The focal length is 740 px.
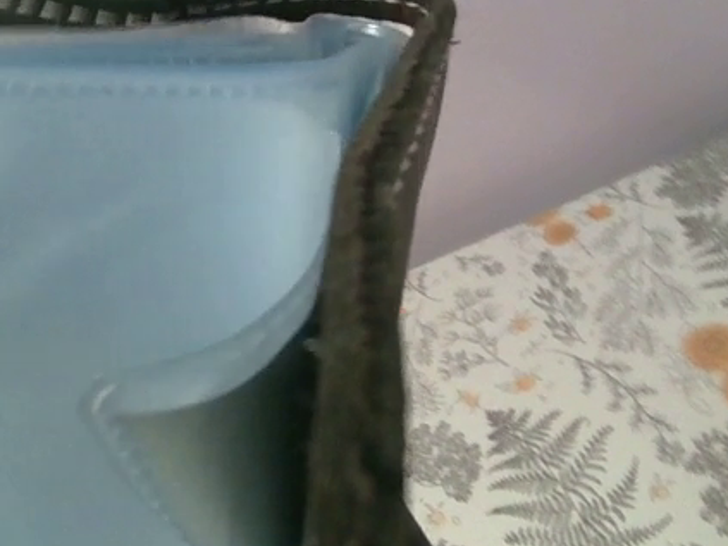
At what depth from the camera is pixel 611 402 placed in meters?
0.529

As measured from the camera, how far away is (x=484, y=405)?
1.863 feet

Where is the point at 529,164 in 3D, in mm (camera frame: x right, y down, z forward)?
(154, -102, 702)

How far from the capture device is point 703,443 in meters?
0.485

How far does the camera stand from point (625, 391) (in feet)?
1.743

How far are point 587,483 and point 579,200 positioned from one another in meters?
0.280

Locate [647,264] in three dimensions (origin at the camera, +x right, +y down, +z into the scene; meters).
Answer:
(0.224, -0.007, 0.601)

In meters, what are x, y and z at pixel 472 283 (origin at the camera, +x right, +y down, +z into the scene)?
(0.094, 0.008, 0.663)

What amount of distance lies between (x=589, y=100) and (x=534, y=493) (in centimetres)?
35.5

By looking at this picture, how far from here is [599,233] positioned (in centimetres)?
64.6

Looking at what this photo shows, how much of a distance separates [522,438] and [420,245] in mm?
257

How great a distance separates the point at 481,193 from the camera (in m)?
0.714

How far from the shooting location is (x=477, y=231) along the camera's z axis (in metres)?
0.740

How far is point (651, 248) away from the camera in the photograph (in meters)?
0.612

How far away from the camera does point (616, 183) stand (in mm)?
681

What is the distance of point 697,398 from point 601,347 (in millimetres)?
78

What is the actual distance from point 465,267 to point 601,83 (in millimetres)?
202

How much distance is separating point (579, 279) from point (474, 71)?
0.644 feet
